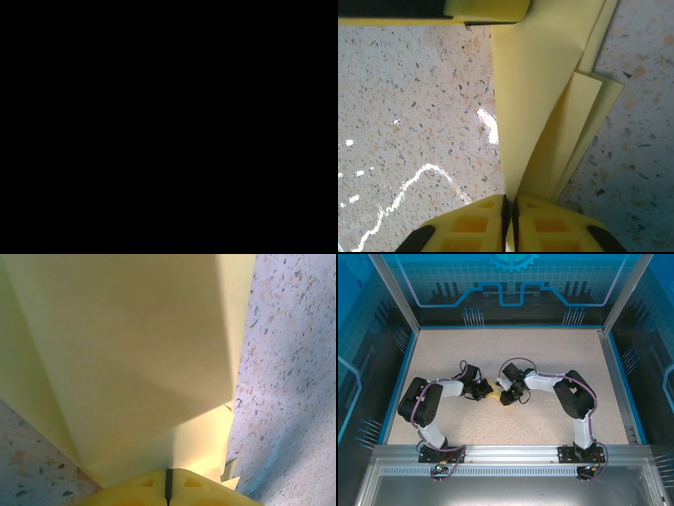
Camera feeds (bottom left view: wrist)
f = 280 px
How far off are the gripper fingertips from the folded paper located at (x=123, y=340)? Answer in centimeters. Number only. 5.6
